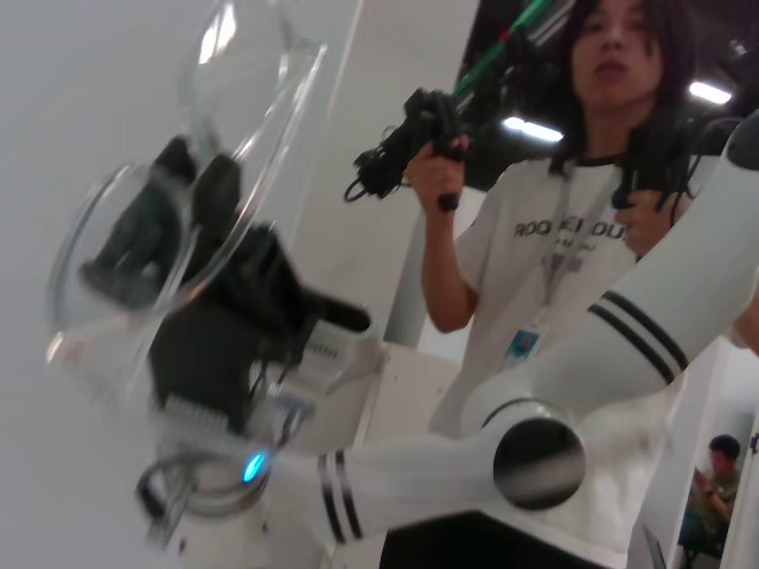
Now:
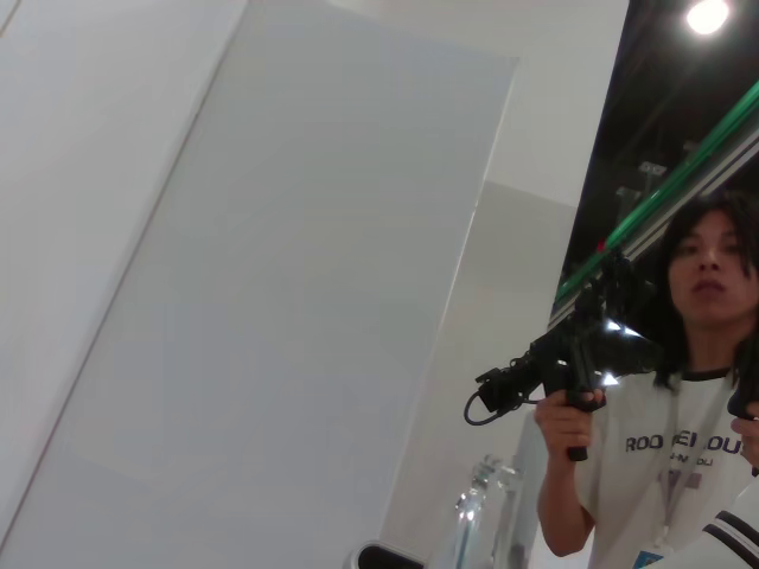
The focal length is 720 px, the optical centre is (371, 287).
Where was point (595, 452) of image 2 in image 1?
[485, 234]
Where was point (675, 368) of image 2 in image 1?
[571, 154]
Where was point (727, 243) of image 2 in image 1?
[632, 19]
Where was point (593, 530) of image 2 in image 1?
[476, 308]
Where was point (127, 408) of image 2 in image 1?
out of view
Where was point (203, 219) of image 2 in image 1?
out of view
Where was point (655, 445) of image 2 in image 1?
[542, 230]
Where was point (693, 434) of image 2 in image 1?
[579, 220]
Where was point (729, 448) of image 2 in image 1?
[613, 234]
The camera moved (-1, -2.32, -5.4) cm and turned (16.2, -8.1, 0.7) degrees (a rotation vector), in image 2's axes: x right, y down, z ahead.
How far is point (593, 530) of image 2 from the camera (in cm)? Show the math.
Match in image 1: (476, 308)
Lens distortion: small
Corrected for the turn = (476, 308) rotated by (-16.2, 8.1, -0.7) degrees = (593, 522)
Parallax in y = 522 - 530 = -8 px, too small to triangulate
Estimated depth ≈ 115.9 cm
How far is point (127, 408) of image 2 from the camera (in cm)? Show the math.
Match in image 1: out of view, so can't triangulate
Estimated depth ≈ 85.7 cm
